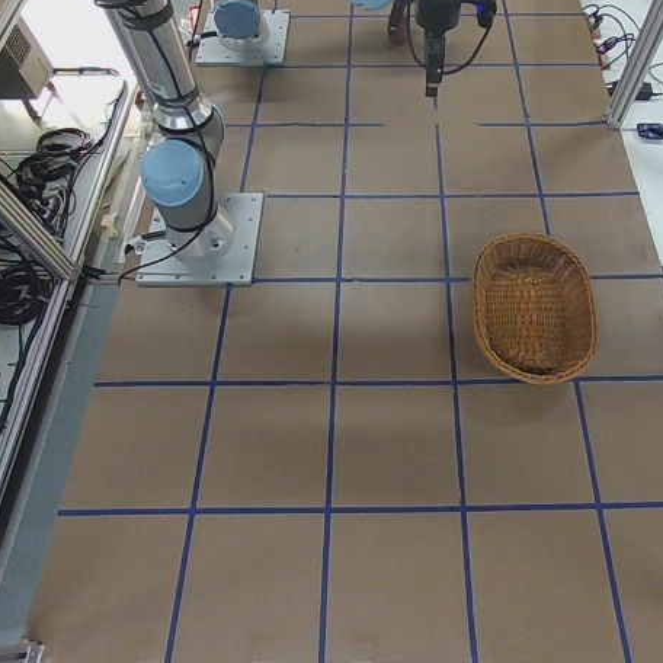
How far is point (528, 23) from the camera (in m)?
1.642
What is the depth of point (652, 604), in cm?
86.9
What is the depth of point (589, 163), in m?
1.350
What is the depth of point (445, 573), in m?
0.896
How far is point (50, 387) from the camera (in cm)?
191.2
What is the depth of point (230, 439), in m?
1.009
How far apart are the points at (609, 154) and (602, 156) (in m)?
0.020
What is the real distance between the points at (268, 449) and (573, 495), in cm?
56.3
